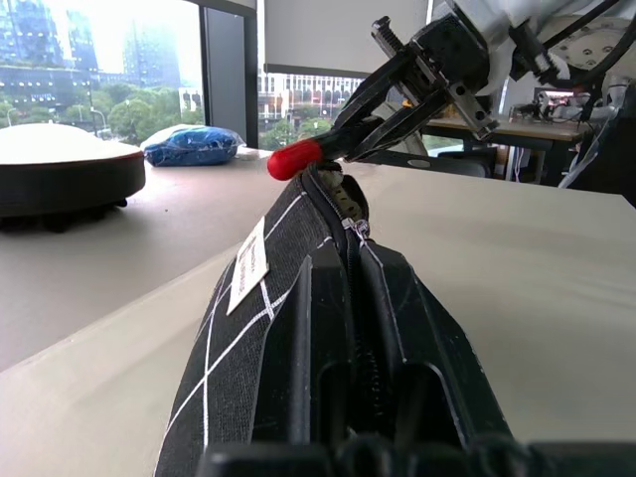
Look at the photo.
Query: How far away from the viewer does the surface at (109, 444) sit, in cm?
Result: 16.5 cm
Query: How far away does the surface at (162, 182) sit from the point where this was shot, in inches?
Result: 22.4 in
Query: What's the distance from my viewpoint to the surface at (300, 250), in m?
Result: 0.136 m
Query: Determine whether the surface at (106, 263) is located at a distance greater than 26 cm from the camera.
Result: yep
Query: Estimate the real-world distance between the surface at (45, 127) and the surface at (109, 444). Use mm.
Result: 424 mm
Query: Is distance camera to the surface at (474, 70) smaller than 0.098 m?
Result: nope
